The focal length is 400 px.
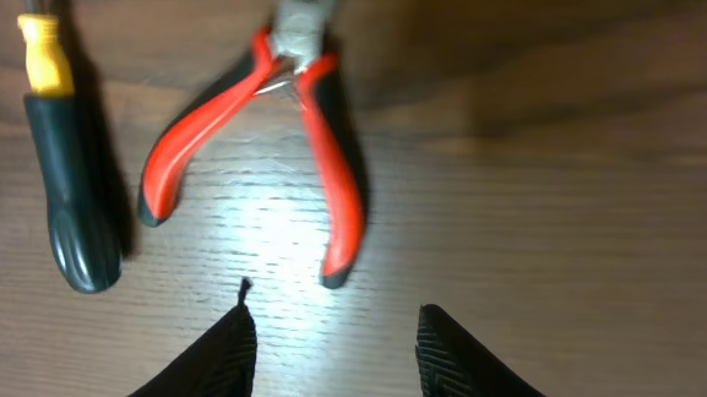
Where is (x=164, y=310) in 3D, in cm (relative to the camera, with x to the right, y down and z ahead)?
(-8.3, 4.9, 17.0)

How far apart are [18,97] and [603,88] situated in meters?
0.196

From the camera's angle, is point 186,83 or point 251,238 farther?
point 251,238

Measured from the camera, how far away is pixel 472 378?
0.066m

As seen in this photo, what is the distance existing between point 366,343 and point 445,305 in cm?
3.7

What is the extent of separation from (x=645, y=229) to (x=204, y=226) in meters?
0.155

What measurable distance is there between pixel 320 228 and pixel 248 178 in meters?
0.032

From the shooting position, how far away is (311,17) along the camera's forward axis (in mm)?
111

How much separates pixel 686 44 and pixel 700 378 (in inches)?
4.94

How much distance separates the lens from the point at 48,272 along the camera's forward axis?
169 mm

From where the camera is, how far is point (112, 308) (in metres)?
0.173

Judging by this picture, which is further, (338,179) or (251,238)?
(251,238)

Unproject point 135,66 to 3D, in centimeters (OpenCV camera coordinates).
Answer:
(-7.3, -4.4, 12.9)

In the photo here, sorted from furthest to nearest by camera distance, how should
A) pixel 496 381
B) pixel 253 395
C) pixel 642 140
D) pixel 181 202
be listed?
pixel 253 395 > pixel 181 202 > pixel 642 140 > pixel 496 381

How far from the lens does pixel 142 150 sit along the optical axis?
0.141 m

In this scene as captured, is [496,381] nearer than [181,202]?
Yes

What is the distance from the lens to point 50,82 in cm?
12.1

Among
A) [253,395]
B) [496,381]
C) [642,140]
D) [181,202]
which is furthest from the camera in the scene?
[253,395]

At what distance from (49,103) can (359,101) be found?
10.0 cm

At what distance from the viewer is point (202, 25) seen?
0.400 ft

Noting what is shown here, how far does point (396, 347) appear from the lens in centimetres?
16.6

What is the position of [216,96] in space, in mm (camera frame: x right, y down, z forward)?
(-46, -34, 130)

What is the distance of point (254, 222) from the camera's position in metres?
0.149
